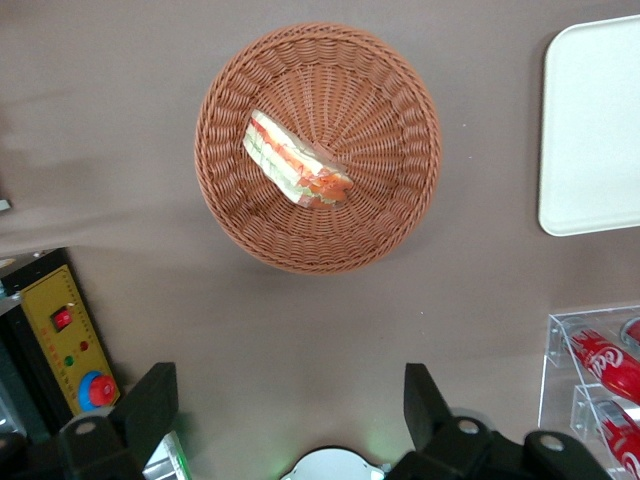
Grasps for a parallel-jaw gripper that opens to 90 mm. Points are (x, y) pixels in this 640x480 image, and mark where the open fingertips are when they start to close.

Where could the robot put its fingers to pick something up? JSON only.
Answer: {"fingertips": [[270, 191], [304, 138]]}

